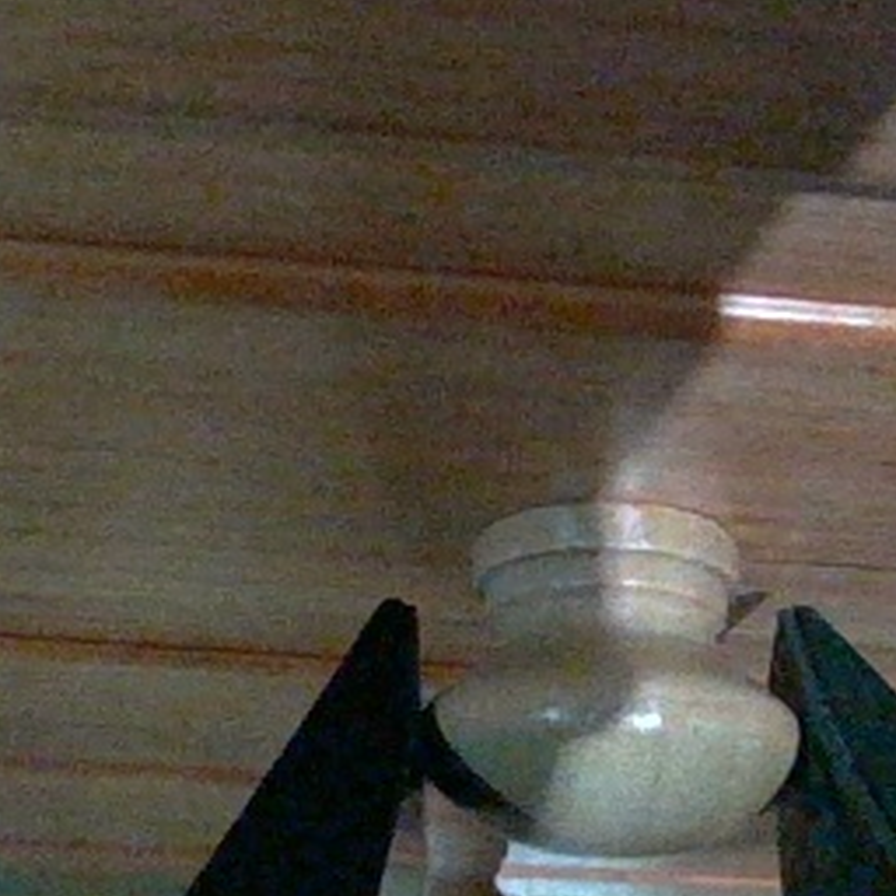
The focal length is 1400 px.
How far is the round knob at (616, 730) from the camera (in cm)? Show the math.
True size ≈ 2.2 cm
Endpoints: (616, 505), (616, 855)
Size in the image = 855 - 505 = 350 px
Depth = focal length · true size / size in the image = 1400 · 2.2 / 350 = 8.8 cm
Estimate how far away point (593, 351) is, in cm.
7.7
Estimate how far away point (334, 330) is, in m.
0.074
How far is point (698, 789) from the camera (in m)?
0.084
